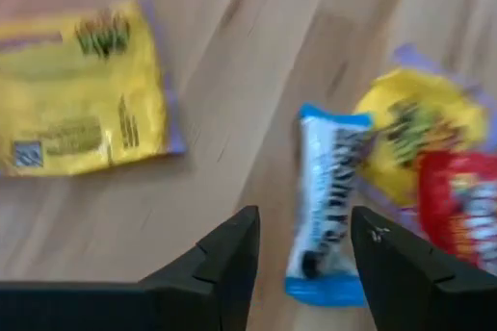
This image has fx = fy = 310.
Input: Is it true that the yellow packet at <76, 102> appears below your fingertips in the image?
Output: Nope.
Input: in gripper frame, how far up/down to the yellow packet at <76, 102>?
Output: Up 3.6 centimetres.
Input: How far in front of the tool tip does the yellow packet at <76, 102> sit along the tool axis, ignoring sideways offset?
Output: 4.0 centimetres.
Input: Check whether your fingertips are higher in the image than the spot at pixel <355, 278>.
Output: Yep.
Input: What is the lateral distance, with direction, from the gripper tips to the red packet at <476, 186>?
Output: Right 7.8 centimetres.
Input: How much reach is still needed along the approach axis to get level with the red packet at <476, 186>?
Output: 3.3 centimetres.
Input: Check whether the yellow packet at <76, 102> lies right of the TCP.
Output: Nope.
